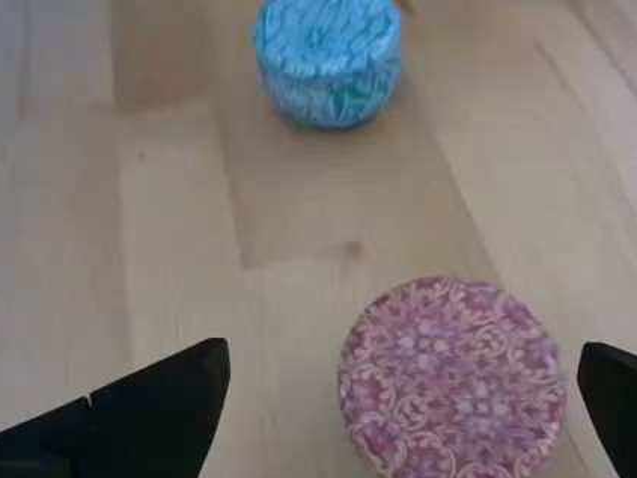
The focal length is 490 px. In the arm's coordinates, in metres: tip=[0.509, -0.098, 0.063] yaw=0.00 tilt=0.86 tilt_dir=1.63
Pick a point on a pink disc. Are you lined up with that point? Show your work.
Pink disc: pixel (451, 379)
Going straight down, the gripper lands at: (401, 392)
Offset right in the picture: about 0.014 m
Offset up in the picture: about 0.003 m
Picture right, in the arm's axes = (cos(yaw), sin(yaw)) = (cos(0.00), sin(0.00)) = (1.000, 0.000)
Picture up, in the arm's axes = (-sin(yaw), cos(yaw)) = (0.000, 1.000)
Move = offset right * picture right + offset up * picture up = 0.014 * (1.000, 0.000) + 0.003 * (0.000, 1.000) = (0.014, 0.003) m
Goal = tip + move = (0.509, -0.098) + (0.014, 0.003) = (0.523, -0.095) m
Length of the move = sqrt(0.014^2 + 0.003^2) = 0.014 m
Lined up (within 0.02 m)? 0.014 < 0.02, so yes
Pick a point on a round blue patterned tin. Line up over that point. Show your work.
Round blue patterned tin: pixel (324, 39)
Going straight down, the gripper lands at: (401, 392)
Offset right in the picture: about -0.025 m
Offset up in the picture: about 0.141 m
Picture right, in the arm's axes = (cos(yaw), sin(yaw)) = (cos(0.00), sin(0.00)) = (1.000, 0.000)
Picture up, in the arm's axes = (-sin(yaw), cos(yaw)) = (0.000, 1.000)
Move = offset right * picture right + offset up * picture up = -0.025 * (1.000, 0.000) + 0.141 * (0.000, 1.000) = (-0.025, 0.141) m
Goal = tip + move = (0.509, -0.098) + (-0.025, 0.141) = (0.484, 0.043) m
Length of the move = sqrt((-0.025)^2 + 0.141^2) = 0.143 m
Lined up before moving (within 0.02 m)? 0.143 >= 0.02, so no
